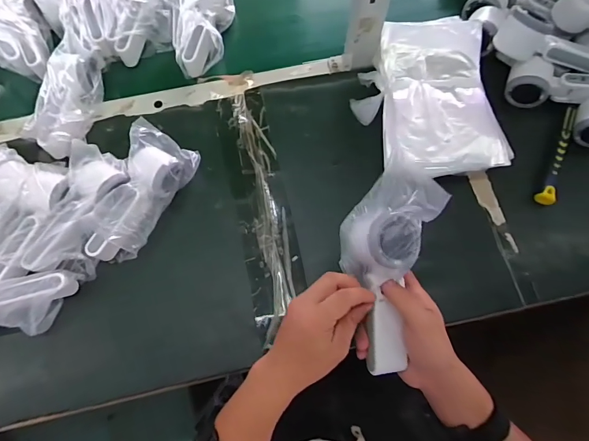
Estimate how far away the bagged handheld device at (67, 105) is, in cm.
57.2
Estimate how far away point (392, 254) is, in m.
0.379
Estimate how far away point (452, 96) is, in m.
0.522
